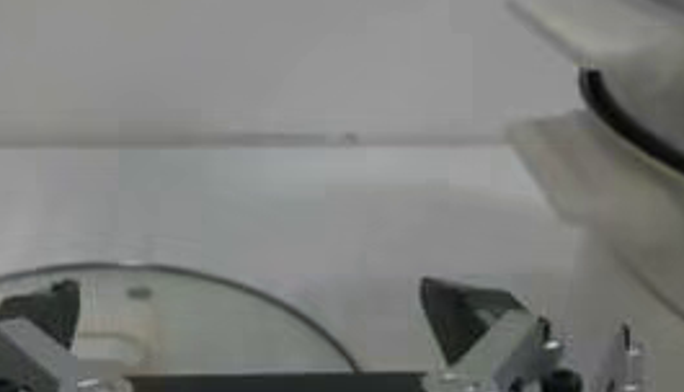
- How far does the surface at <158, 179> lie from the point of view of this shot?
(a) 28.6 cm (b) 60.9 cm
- b
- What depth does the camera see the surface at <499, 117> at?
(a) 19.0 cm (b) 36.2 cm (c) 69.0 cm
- c
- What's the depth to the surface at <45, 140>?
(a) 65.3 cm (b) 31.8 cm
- a
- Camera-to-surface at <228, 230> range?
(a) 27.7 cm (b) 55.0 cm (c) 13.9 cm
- b
